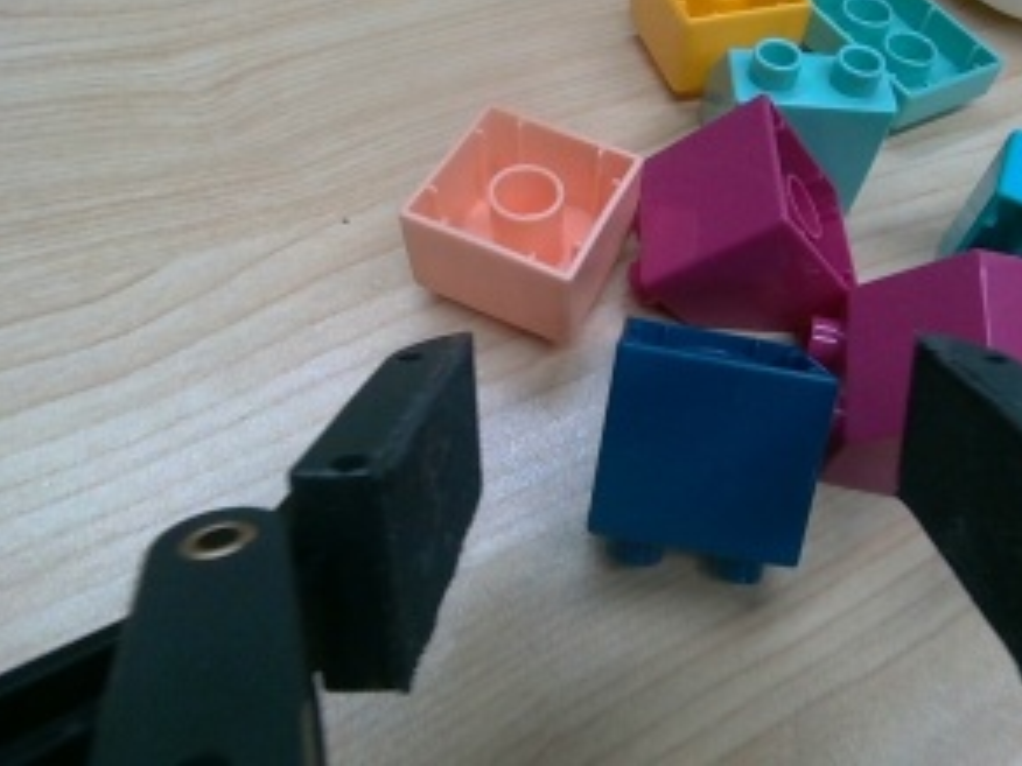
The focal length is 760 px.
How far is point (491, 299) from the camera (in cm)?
13.5
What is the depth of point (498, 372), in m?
0.138
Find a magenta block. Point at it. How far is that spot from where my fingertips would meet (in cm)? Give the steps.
Where the fingertips would meet: pixel (685, 398), depth ≈ 11.4 cm
Magenta block: pixel (740, 267), depth ≈ 13.1 cm
Forward = object depth − fingertip depth = 13.1 − 11.4 = 1.7 cm
Right of the fingertips ≈ 1.1 cm
Down from the fingertips ≈ -2.1 cm
Distance = √(forward² + right² + down²) = √(1.7² + 1.1² + (-2.1)²) = 2.9 cm
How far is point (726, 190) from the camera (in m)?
0.134
